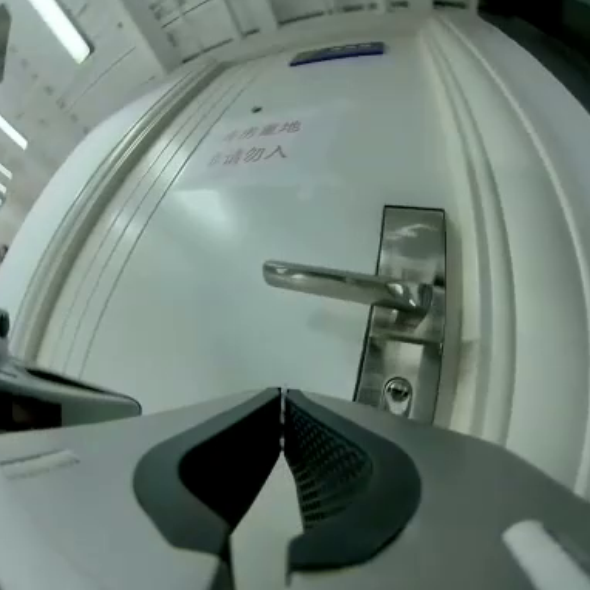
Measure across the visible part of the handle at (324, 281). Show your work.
True size ~ 13.0 cm
Edge pixels: (262, 270), (430, 300)
Apparent size = sqrt((430 - 262)**2 + (300 - 270)**2) = 171 px
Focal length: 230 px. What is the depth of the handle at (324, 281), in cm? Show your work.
Depth = focal length * true size / apparent size = 230 * 13.0 / 171 = 17.5 cm
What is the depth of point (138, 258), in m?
0.372
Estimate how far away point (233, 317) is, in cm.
26.3
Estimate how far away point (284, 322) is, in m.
0.242
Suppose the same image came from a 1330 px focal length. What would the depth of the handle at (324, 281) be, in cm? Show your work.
Depth = focal length * true size / apparent size = 1330 * 13.0 / 171 = 101.1 cm
